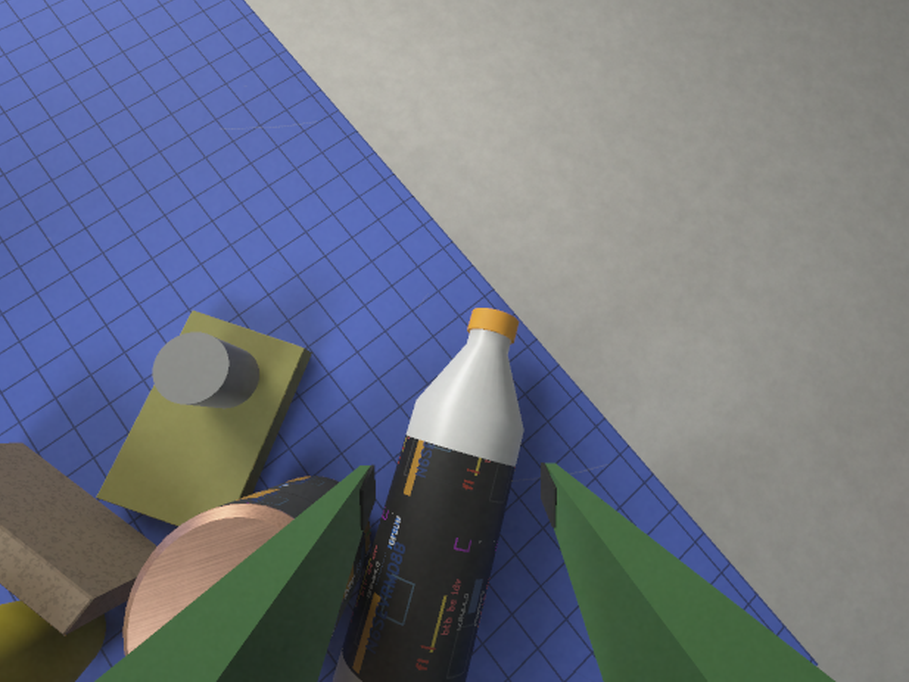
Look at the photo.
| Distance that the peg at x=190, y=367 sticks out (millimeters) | 41 mm |
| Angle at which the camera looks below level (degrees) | 78° |
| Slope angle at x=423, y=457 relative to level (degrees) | 37° |
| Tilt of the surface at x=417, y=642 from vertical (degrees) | 88° |
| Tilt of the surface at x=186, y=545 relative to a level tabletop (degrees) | 0° |
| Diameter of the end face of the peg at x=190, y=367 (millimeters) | 38 mm |
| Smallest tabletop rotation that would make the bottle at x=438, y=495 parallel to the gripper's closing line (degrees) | 74° |
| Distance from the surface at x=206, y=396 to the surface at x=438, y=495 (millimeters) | 128 mm |
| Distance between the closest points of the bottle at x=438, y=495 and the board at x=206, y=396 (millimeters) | 79 mm |
